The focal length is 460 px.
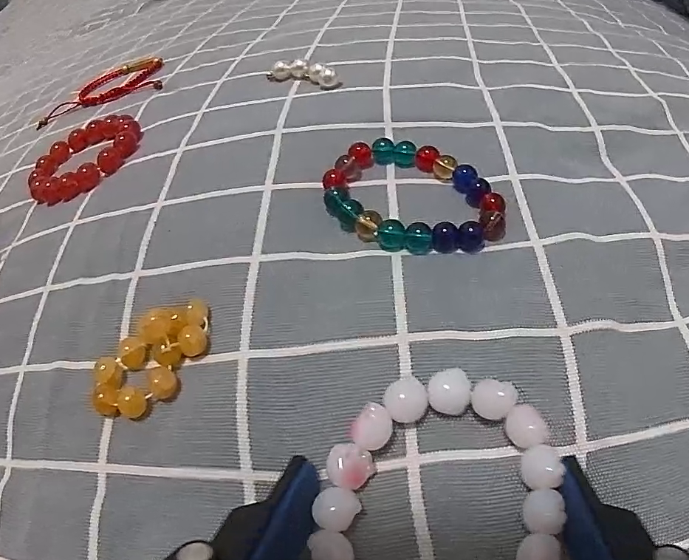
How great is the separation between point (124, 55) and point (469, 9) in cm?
30.1

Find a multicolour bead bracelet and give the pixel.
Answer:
[398,235]

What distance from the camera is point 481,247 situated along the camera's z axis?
0.488 ft

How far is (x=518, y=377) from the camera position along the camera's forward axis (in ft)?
0.385

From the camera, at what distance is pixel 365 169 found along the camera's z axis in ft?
0.590

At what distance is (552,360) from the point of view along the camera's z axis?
11.9 cm

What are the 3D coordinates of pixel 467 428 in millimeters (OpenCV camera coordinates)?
(31, 38, 109)

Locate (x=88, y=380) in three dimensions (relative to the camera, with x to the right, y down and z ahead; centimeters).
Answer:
(-9.0, 3.0, 13.7)

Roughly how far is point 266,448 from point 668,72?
30.9cm

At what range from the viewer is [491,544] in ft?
0.292

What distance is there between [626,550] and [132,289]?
0.553ft

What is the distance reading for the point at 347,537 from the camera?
0.096 metres

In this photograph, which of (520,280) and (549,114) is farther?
(549,114)

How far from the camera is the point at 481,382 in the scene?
11.4 centimetres

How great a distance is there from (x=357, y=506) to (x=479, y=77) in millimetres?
215

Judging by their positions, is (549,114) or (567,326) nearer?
(567,326)

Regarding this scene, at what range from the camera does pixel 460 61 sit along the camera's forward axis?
0.235 m
